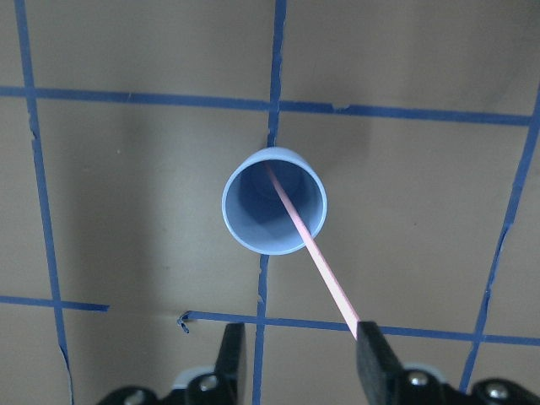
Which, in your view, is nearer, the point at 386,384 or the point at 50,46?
the point at 386,384

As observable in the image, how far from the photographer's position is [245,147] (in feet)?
1.273

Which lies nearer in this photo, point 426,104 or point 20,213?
point 426,104

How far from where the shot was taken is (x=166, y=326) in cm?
46.1

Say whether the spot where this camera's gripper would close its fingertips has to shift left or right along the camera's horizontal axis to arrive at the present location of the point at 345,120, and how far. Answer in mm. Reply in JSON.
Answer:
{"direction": "right", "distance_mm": 58}

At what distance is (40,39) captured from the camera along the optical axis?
36.7 centimetres

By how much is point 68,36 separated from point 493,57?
388mm

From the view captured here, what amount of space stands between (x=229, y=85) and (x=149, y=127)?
91mm

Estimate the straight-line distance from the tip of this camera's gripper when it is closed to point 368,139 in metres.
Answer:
0.261

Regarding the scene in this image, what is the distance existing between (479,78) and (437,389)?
33.0cm

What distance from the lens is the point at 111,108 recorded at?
384mm

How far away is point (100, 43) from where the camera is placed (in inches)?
14.39

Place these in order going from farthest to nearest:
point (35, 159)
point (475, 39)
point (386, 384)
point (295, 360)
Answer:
1. point (295, 360)
2. point (35, 159)
3. point (475, 39)
4. point (386, 384)

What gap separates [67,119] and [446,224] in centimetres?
39.5

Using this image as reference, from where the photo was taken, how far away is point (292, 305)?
44.1 centimetres

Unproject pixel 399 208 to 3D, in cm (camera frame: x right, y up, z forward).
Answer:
(12.9, -0.6, 39.8)

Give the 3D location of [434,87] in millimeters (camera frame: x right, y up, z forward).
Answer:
(149, 106, 360)

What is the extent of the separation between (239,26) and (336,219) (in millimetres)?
208

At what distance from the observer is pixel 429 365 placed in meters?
0.455

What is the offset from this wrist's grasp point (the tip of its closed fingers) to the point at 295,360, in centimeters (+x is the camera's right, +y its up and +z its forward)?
(1.7, -13.0, 30.4)

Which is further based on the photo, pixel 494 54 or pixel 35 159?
pixel 35 159

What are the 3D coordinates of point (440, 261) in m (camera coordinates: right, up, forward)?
(0.177, -0.062, 0.413)

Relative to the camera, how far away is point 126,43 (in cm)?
36.4

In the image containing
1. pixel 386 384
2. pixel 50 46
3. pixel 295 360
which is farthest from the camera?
pixel 295 360

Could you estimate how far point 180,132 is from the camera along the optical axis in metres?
0.387

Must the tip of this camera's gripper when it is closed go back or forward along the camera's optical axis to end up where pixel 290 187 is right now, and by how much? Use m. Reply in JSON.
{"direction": "forward", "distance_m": 0.237}

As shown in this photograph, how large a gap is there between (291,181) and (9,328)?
39.1 cm
